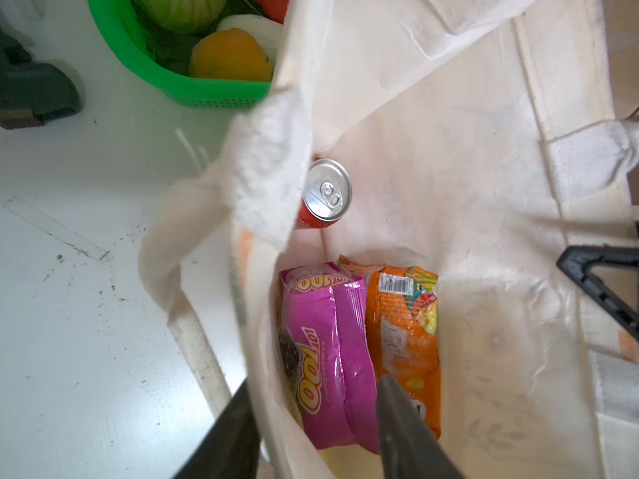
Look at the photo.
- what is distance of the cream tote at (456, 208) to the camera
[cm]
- Maybe 21.8 cm.
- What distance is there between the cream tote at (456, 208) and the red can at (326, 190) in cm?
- About 11.1 cm apart.
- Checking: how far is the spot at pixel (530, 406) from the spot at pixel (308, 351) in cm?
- Just about 16.2 cm.
